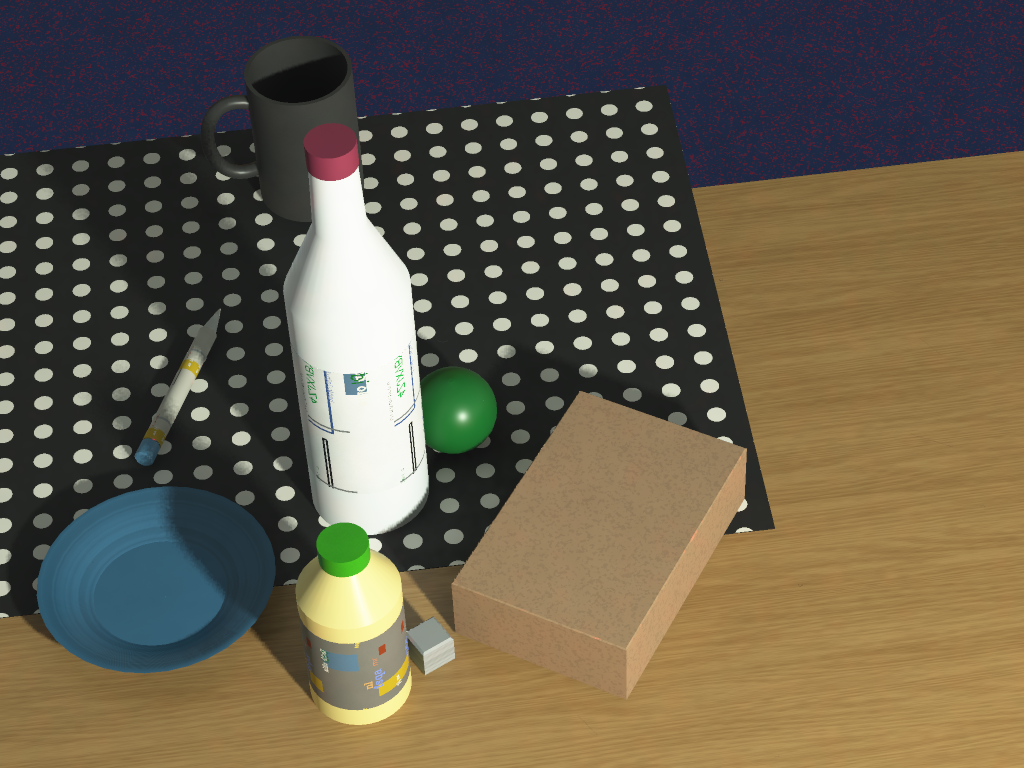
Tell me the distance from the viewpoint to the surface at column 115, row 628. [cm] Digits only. 161
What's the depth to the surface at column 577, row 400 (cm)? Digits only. 166
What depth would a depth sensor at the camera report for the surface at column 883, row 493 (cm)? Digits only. 167
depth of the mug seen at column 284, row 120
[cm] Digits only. 179
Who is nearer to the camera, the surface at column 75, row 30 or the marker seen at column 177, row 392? marker seen at column 177, row 392
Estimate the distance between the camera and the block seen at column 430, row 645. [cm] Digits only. 157
